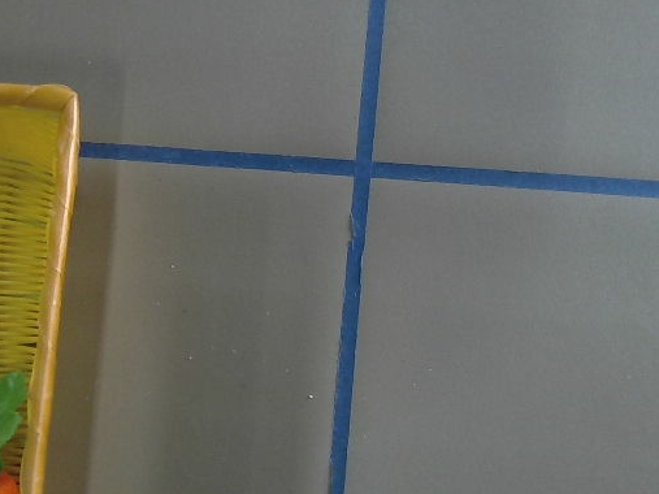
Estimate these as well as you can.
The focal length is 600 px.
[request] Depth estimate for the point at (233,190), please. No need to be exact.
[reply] Roughly 37 centimetres.
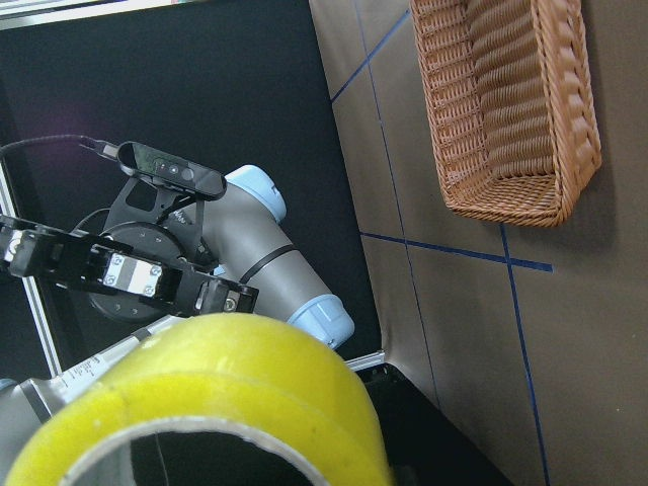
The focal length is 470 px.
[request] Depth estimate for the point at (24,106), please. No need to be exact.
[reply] Roughly 126 centimetres.
